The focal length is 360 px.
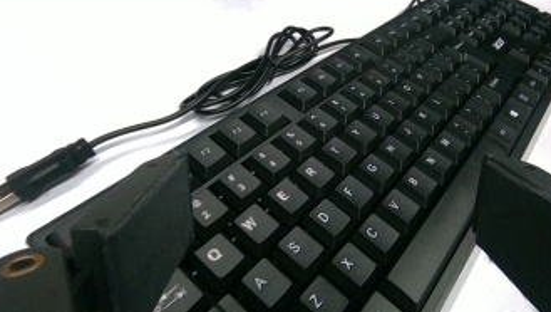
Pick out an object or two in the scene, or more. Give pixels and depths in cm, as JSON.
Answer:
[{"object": "usb plug", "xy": [0, 198], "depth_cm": 15.8}]

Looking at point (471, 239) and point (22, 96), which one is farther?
point (22, 96)

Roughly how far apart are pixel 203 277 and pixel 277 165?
0.057 m

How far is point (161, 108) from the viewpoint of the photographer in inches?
8.39

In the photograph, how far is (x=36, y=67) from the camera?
22.5 centimetres

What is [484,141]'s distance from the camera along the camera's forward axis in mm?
195

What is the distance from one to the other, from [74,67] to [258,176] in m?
0.145

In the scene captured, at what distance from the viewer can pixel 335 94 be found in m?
0.203

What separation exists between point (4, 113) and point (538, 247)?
0.773ft

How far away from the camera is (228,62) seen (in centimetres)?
24.9

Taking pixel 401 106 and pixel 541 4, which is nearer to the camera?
pixel 401 106

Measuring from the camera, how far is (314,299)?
12.9 centimetres

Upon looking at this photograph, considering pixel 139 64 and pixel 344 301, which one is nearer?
pixel 344 301

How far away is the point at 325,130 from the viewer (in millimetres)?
184

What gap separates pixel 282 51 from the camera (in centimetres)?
26.5

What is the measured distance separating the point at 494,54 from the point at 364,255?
217 millimetres

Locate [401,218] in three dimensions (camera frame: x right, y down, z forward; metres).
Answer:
(0.055, 0.027, 0.155)

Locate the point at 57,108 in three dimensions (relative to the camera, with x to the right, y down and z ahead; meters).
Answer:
(-0.117, -0.026, 0.204)
